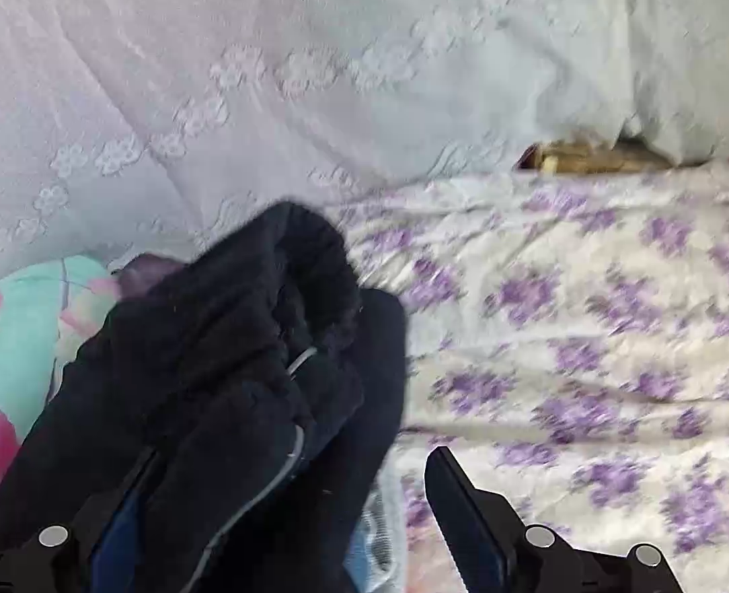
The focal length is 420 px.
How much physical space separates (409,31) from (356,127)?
9.3cm

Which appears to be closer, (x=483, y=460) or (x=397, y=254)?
(x=483, y=460)

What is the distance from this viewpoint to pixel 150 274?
445 millimetres

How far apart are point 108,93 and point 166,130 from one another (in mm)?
72

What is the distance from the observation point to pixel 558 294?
0.294 metres

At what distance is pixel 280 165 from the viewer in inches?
13.94

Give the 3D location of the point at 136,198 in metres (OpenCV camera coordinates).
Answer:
(-0.235, -0.111, 0.382)

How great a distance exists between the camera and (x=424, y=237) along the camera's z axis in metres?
0.334

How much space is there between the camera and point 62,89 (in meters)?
0.286

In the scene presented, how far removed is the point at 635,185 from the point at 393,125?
0.226m

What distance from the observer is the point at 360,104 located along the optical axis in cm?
30.5

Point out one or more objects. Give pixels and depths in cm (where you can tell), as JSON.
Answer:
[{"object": "flowered sheet", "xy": [633, 358], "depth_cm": 27.0}, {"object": "pants", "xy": [229, 425]}, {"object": "large white quilt", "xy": [229, 55], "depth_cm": 28.9}]

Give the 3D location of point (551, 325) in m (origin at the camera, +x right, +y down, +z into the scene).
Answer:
(0.142, 0.018, 0.290)

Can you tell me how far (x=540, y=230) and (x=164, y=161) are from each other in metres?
0.345

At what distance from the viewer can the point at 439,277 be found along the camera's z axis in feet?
1.060

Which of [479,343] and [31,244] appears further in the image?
[31,244]

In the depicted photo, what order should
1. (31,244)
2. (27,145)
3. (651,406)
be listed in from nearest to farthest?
(651,406) → (27,145) → (31,244)

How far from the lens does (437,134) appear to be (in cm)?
31.3
